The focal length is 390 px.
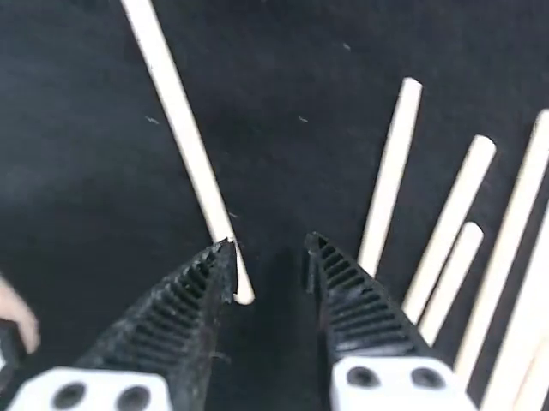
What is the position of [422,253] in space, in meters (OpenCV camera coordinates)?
(0.055, 0.019, 0.141)

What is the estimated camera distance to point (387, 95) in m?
0.133

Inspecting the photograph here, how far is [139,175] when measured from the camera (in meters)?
0.130

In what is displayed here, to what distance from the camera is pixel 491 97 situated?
0.445 feet

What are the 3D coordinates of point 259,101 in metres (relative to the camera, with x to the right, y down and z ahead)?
(-0.003, -0.033, 0.130)

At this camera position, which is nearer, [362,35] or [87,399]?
[87,399]

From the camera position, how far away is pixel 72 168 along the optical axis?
0.128 metres

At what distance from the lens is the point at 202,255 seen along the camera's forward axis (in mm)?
117

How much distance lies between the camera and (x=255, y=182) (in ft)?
0.435

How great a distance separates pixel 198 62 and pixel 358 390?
10.5 centimetres

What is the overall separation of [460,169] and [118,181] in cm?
11.8

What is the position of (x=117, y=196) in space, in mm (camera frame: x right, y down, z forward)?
(-50, -1, 130)

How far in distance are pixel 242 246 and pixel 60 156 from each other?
6.6 cm

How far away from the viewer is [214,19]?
126 millimetres

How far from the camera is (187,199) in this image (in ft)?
0.432

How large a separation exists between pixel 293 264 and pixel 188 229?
0.039 m

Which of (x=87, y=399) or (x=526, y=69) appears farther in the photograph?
(x=526, y=69)

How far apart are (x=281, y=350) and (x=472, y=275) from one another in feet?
0.246

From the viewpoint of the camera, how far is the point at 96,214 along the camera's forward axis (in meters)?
0.130

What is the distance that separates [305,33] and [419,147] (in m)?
0.055
